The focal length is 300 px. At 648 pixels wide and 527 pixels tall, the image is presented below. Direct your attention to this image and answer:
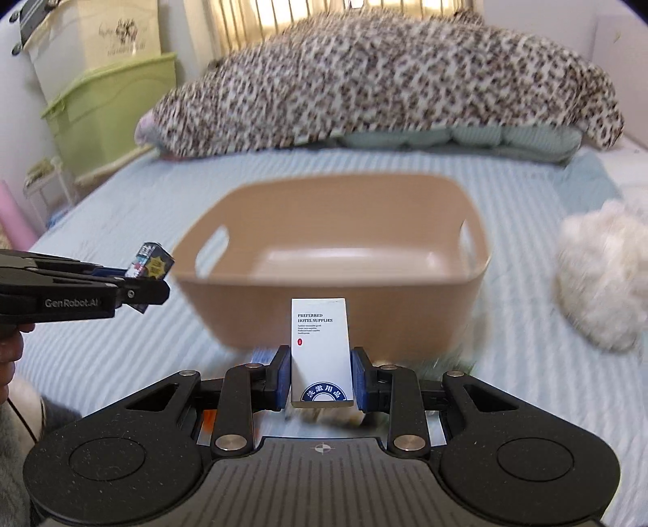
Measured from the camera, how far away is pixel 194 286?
24.7 centimetres

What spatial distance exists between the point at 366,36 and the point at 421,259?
620mm

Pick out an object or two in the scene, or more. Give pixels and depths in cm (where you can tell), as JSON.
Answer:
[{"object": "leopard-print pillow", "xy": [384, 81], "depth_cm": 58.4}, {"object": "tan basket", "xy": [336, 211], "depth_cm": 39.0}, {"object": "white plush toy", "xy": [599, 280]}]

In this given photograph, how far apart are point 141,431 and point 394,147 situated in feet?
2.650

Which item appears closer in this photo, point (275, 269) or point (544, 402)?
point (544, 402)

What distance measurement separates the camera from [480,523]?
0.110 feet

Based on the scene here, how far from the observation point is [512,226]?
413mm

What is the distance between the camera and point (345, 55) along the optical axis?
583 mm

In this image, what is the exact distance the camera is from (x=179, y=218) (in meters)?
0.573

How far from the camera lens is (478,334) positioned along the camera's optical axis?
288 mm

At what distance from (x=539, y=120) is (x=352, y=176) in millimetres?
549

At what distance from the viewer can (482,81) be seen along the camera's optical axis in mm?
507

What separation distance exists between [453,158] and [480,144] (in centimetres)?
13.1

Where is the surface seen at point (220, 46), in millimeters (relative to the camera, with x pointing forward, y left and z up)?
(1290, 594, 1398)

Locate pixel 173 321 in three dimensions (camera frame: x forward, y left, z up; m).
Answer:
(0.364, 0.195, -0.048)

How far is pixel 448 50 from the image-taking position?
0.500 metres

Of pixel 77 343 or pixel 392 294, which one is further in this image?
pixel 77 343

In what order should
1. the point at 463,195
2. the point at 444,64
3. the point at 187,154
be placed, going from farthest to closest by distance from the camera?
the point at 187,154 > the point at 444,64 > the point at 463,195
